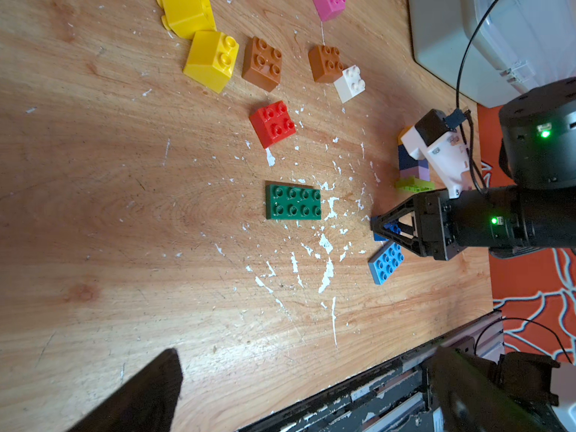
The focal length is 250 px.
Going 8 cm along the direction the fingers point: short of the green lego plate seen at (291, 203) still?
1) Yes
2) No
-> 1
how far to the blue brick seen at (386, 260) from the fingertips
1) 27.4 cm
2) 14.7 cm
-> 1
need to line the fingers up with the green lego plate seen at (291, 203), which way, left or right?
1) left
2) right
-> 1
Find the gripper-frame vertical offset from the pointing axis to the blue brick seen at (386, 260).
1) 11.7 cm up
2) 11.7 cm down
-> 2
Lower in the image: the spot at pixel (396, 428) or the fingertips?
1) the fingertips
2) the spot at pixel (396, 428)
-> 2
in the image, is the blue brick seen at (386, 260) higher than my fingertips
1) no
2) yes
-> 2
